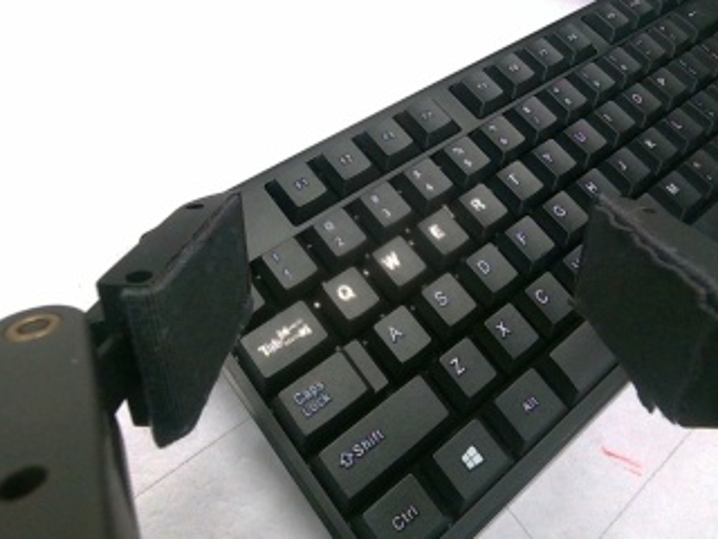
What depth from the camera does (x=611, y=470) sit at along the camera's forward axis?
150mm

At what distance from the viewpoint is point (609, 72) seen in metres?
0.204

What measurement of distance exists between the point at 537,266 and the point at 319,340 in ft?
0.250

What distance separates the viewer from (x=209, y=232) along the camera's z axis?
0.301ft

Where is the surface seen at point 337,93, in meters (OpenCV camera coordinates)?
(-0.009, -0.076, 0.211)

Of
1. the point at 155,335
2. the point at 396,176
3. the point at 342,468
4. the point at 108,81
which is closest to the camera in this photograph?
the point at 155,335

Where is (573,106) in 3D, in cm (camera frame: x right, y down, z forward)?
(8.5, -6.5, 18.9)

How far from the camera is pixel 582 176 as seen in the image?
7.11 inches

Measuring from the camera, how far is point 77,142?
18.7cm

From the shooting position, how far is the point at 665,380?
79mm

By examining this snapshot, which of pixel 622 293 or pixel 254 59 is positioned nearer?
pixel 622 293

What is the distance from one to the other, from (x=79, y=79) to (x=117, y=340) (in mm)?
170

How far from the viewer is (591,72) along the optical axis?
0.651 feet

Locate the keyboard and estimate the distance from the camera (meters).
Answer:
(490,192), 0.168 meters

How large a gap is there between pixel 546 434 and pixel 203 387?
9.9 centimetres

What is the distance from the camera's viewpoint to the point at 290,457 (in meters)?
0.130

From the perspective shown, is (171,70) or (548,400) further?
(171,70)

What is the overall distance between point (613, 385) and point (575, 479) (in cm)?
3.2
